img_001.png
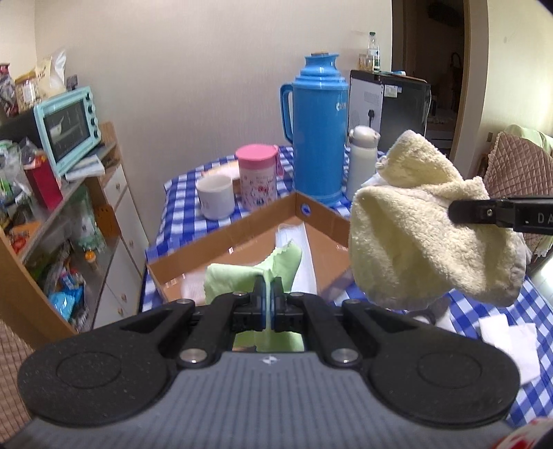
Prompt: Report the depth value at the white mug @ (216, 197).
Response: Approximately 54.3 cm.

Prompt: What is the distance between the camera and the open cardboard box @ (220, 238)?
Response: Around 46.0 cm.

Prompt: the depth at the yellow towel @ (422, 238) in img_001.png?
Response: It's roughly 16.3 cm from the lens.

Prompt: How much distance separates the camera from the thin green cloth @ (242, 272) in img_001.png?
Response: 15.1 cm from the camera.

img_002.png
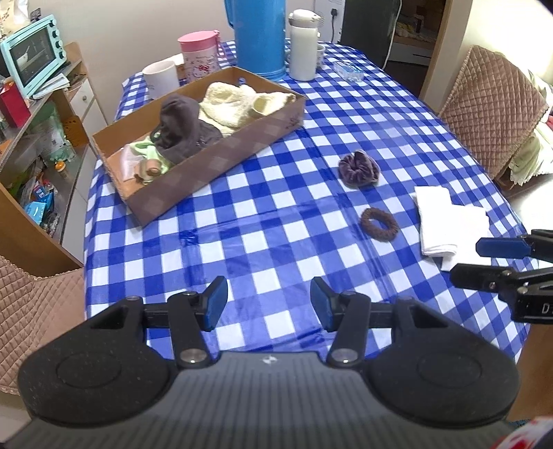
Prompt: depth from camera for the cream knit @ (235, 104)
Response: That's 44.2 cm.

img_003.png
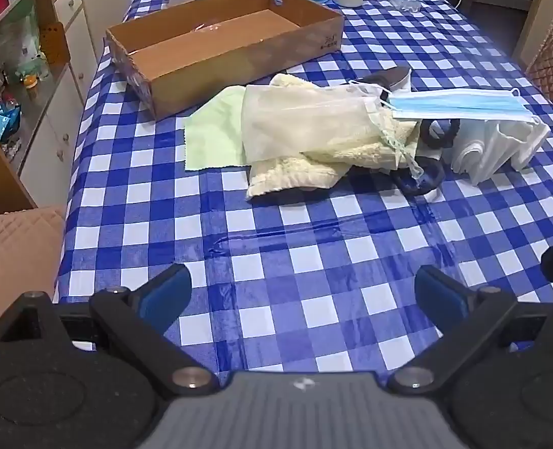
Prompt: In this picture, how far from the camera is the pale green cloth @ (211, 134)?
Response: I'd say 45.2 cm.

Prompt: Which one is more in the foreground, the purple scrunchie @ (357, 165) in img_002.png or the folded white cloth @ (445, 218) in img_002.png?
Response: Looks like the folded white cloth.

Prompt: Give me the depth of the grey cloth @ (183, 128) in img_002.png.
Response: Close to 36.4 cm.

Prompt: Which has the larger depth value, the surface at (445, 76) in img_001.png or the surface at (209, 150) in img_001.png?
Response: The surface at (445, 76) in img_001.png is more distant.

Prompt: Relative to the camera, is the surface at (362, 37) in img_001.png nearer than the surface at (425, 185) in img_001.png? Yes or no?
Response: no

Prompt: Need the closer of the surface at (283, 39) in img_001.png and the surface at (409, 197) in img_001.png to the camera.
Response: The surface at (409, 197) in img_001.png is nearer.

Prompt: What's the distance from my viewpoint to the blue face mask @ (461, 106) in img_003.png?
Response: Looks like 39.2 cm.

